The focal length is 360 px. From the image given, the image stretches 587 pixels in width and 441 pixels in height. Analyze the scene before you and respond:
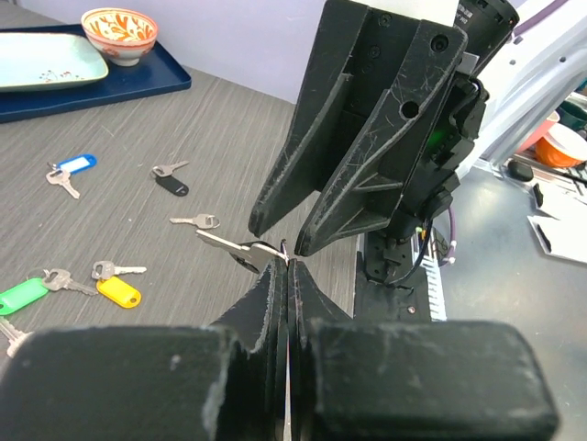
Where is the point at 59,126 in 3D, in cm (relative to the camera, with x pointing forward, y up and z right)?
(49.0, 13.2, -32.3)

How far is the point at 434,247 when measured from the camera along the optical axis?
0.55 metres

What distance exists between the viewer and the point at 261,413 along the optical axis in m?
0.06

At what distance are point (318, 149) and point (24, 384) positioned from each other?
16.4cm

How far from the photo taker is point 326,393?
3.2cm

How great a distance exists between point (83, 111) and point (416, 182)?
0.48m

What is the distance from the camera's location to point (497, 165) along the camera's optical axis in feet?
2.47

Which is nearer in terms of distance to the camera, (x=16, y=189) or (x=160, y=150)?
(x=16, y=189)

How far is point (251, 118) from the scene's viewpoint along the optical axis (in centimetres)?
62.5

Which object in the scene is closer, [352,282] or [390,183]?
[390,183]

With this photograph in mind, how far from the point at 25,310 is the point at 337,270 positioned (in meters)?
0.34

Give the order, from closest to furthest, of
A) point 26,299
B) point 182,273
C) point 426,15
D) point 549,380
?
point 426,15 → point 26,299 → point 182,273 → point 549,380

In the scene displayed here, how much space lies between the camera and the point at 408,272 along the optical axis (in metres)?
0.48

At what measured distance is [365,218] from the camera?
0.630ft

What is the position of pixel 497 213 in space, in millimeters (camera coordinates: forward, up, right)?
(647, 16, 368)

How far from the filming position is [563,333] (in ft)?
1.65

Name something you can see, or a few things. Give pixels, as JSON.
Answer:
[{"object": "plain silver key", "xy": [227, 244]}]

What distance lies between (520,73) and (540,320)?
363 mm
